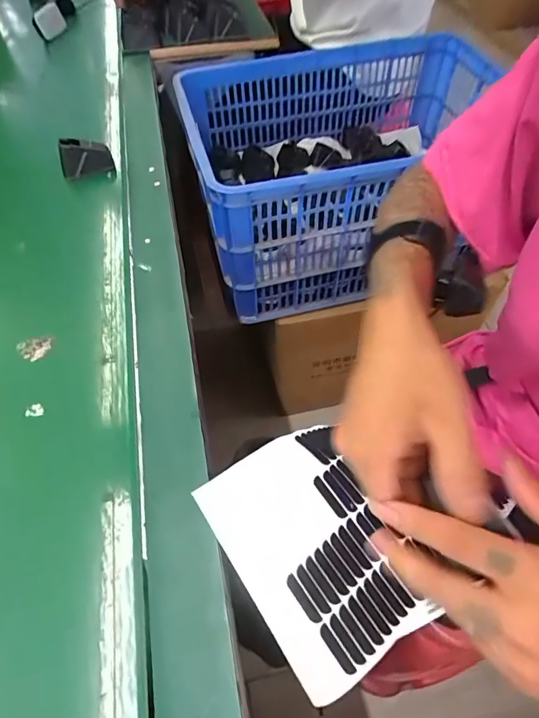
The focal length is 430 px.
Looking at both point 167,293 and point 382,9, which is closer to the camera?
point 167,293

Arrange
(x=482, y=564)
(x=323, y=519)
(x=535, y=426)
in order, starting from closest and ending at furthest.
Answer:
(x=482, y=564)
(x=323, y=519)
(x=535, y=426)

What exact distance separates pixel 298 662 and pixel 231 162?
0.86m

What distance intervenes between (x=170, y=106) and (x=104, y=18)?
1.361 feet

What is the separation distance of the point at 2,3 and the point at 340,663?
4.790 ft

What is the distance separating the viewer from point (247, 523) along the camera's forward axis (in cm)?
31.2

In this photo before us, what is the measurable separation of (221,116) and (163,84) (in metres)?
0.13

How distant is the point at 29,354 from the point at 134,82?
2.039 feet

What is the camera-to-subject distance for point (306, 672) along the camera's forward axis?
290mm

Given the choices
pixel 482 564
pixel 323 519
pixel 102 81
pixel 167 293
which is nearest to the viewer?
pixel 482 564

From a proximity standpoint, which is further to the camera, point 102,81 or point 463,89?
point 102,81

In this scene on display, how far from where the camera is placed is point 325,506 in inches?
13.11

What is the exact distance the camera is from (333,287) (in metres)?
0.82

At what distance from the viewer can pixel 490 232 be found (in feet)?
1.13

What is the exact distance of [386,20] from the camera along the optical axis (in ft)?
2.90

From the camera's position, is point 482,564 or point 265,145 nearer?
point 482,564

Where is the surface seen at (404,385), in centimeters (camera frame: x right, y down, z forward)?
(8.1, 1.6, 25.6)

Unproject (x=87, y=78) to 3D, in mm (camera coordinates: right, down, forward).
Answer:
(-549, -845, 1289)

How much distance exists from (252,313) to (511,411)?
0.50 meters

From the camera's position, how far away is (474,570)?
0.22 metres

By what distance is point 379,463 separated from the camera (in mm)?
252

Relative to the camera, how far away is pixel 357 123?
92.7 centimetres

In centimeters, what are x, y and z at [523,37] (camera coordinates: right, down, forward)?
(117.3, -148.4, 197.8)
